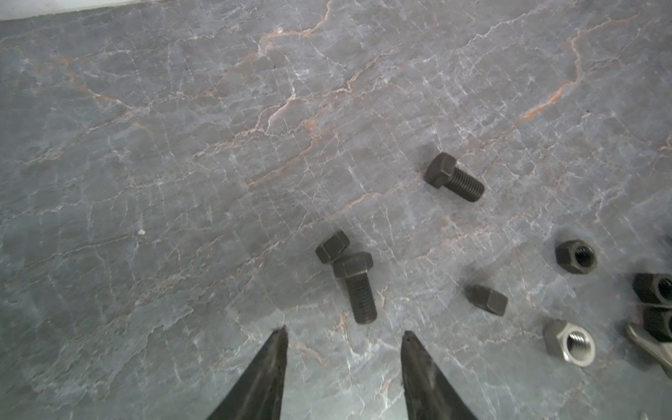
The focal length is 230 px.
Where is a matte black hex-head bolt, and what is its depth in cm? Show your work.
Pixel: (351, 267)
Opposite edges: (351, 255), (363, 324)
Span in the image = √((363 - 351)² + (324 - 255)²) = 70 px
True span ≈ 4.2 cm
Distance from the camera = focal length × true span / span in the image = 230 × 4.2 / 70 = 13.8 cm
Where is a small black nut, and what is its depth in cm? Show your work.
Pixel: (330, 250)
Opposite edges: (319, 258), (347, 237)
Span in the image = √((347 - 319)² + (258 - 237)²) = 35 px
True span ≈ 2.3 cm
Distance from the camera = focal length × true span / span in the image = 230 × 2.3 / 35 = 15.1 cm
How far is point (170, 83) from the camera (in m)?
0.193
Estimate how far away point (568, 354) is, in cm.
15.3
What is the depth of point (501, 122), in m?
0.205
